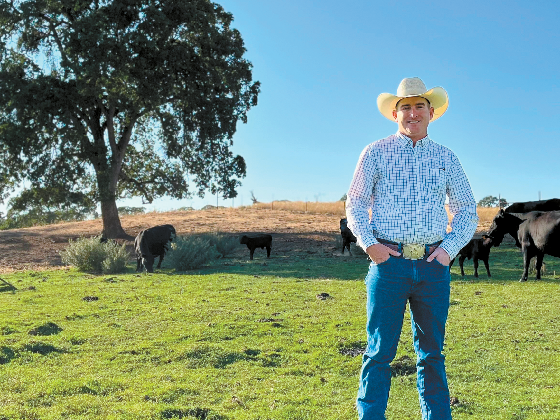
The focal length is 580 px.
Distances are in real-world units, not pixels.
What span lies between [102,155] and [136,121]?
420cm

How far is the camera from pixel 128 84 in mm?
24785

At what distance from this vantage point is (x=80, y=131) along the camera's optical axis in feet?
83.5

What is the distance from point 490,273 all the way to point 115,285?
31.1ft

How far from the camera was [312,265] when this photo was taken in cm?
1788

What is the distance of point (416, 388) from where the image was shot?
6.06 meters

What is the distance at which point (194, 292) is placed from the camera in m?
12.7

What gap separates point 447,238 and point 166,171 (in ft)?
90.2

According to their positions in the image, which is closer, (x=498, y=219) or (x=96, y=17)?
(x=498, y=219)

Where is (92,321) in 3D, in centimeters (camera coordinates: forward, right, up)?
(1002, -319, -190)

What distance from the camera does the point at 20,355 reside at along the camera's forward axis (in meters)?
7.84

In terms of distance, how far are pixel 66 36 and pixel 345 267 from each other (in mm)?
16850

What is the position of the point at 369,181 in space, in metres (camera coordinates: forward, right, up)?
(4.18, 0.65, 0.21)

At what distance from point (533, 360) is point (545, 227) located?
6972 millimetres

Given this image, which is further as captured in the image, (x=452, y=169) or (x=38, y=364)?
(x=38, y=364)

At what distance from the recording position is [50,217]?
139 ft

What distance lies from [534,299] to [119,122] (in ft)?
74.8

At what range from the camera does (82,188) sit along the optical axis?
94.4 ft

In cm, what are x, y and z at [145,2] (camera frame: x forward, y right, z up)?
(2557, -595, 922)

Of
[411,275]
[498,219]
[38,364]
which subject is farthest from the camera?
[498,219]

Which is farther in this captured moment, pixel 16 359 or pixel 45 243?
pixel 45 243

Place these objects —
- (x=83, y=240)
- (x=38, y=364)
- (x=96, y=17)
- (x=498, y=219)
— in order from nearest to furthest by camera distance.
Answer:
(x=38, y=364) → (x=498, y=219) → (x=83, y=240) → (x=96, y=17)

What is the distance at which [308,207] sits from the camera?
4155cm
